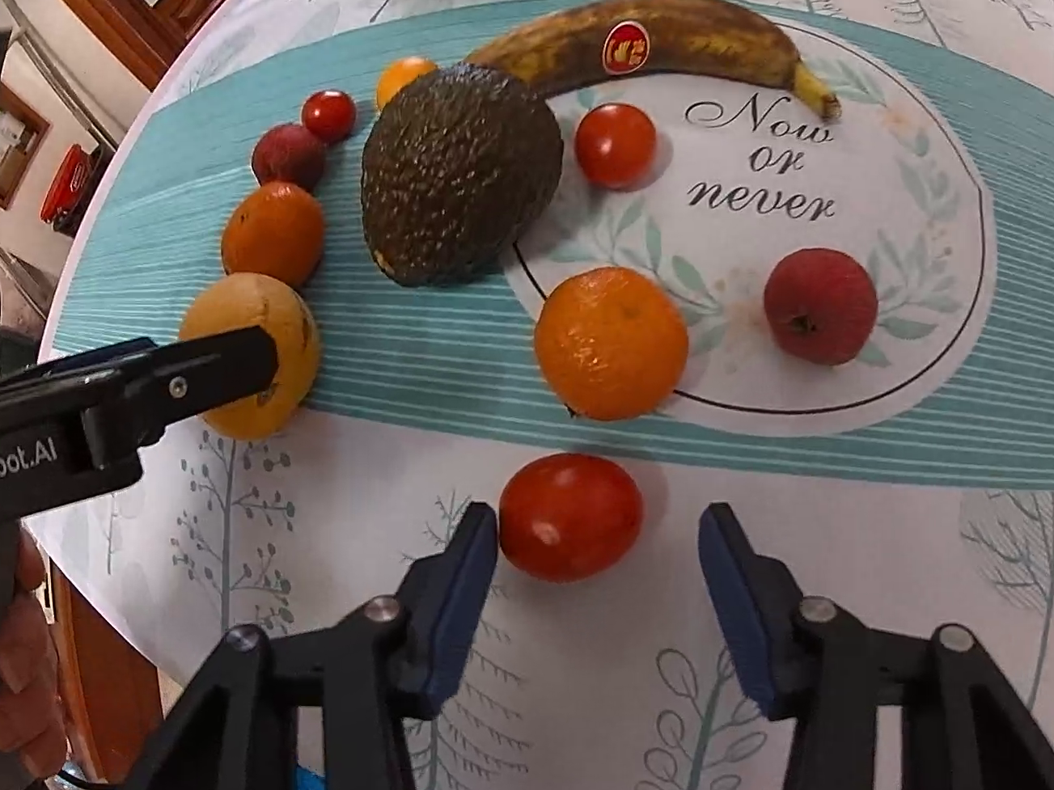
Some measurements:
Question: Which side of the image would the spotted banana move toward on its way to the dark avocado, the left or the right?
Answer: left

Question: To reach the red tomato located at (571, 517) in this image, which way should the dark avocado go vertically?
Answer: down

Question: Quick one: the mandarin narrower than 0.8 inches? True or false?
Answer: false

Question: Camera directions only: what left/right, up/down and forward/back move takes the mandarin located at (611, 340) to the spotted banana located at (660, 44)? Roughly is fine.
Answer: right: 1 inch; up: 5 inches; forward: 2 inches

